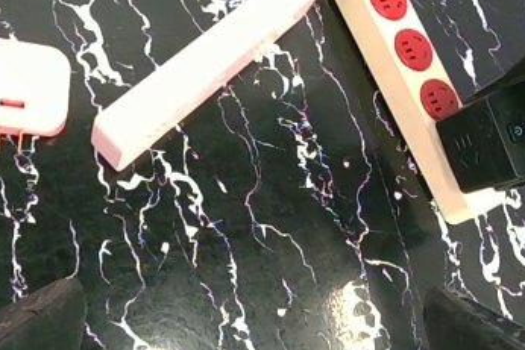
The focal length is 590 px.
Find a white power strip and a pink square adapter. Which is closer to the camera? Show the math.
White power strip: pixel (390, 5), depth ≈ 46.4 cm
Pink square adapter: pixel (9, 85), depth ≈ 35.6 cm
Depths: 35.6 < 46.4
Answer: pink square adapter
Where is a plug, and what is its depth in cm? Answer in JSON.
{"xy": [512, 132], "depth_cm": 38.5}
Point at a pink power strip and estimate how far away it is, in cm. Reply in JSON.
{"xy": [208, 68], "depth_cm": 37.9}
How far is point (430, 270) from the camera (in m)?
0.458
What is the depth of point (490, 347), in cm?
10.9
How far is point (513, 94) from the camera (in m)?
0.386
